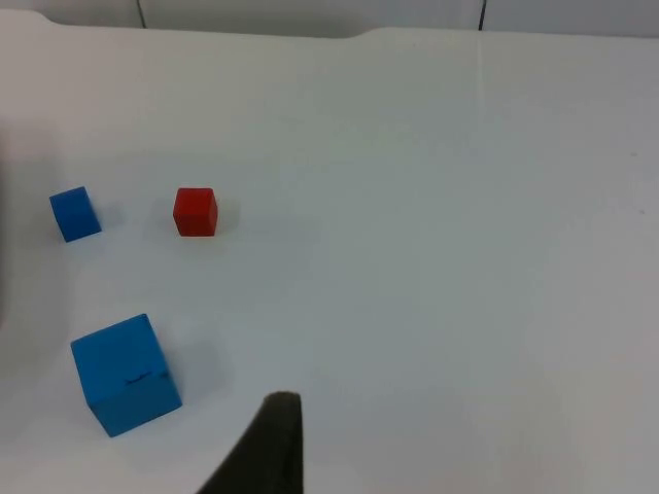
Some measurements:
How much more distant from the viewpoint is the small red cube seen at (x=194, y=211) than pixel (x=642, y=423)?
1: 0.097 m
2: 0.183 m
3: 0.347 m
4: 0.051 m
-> 1
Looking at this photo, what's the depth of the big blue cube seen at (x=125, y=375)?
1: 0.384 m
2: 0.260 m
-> 1
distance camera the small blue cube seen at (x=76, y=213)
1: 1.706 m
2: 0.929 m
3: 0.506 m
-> 3
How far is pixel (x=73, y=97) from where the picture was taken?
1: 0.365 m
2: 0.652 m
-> 2
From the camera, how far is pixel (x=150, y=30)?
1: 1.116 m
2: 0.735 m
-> 2
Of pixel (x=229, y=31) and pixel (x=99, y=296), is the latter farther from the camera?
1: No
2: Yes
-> 1
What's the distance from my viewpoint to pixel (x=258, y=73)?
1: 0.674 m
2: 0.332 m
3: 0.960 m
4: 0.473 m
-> 1
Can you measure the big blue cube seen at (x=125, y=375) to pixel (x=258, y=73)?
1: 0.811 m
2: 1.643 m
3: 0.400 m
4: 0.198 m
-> 3
